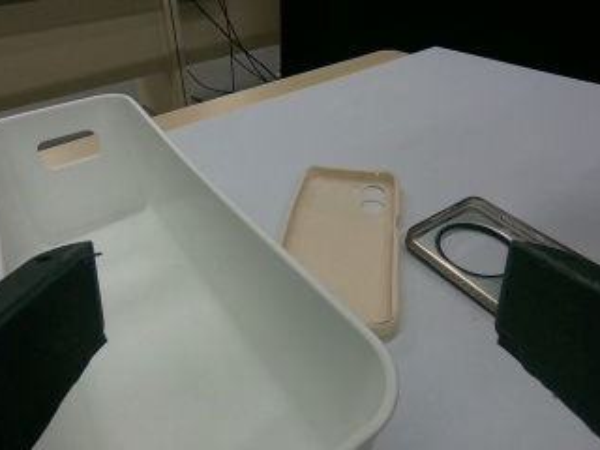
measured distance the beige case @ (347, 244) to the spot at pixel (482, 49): 111 cm.
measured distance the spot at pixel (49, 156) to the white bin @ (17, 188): 22 cm.
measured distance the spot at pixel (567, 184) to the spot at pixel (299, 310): 32 cm.
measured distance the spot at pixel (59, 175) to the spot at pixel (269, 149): 21 cm.
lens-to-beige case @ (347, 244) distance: 31 cm.
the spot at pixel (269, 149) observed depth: 42 cm.
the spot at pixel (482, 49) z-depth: 117 cm.
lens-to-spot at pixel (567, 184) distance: 37 cm.
